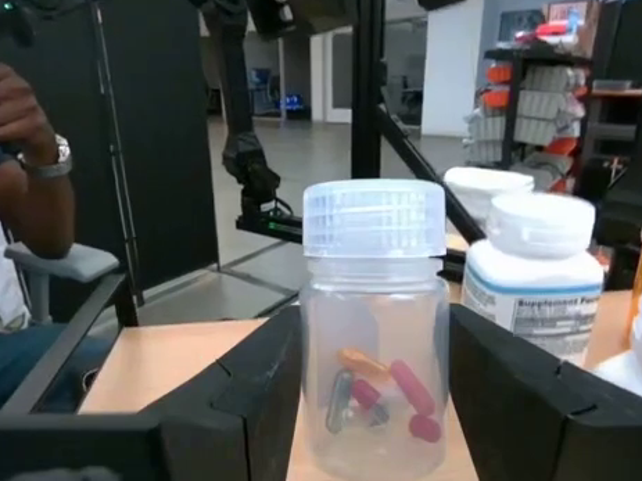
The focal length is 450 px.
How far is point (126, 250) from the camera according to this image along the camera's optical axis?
7.234 ft

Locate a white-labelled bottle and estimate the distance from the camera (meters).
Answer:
(533, 283), 0.169 meters

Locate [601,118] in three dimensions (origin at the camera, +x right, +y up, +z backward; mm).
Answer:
(2170, 945, -3417)

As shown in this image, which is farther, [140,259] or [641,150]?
[140,259]

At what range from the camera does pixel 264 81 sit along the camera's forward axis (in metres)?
5.875

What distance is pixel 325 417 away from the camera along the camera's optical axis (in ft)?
0.296

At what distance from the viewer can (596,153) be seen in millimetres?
3386

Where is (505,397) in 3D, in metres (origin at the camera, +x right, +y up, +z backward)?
(0.030, -0.026, -0.072)

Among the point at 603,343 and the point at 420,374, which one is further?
the point at 603,343

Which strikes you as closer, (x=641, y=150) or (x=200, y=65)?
(x=641, y=150)

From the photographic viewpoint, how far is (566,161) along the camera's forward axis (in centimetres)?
266.9

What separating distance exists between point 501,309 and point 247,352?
0.421ft

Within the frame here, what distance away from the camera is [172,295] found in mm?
2423

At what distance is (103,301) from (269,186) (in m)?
0.608

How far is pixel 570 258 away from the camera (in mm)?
168

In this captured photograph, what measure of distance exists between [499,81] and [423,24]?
335.5 centimetres

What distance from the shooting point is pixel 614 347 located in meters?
0.222

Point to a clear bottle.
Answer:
(375,361)

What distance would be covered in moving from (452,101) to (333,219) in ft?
18.636
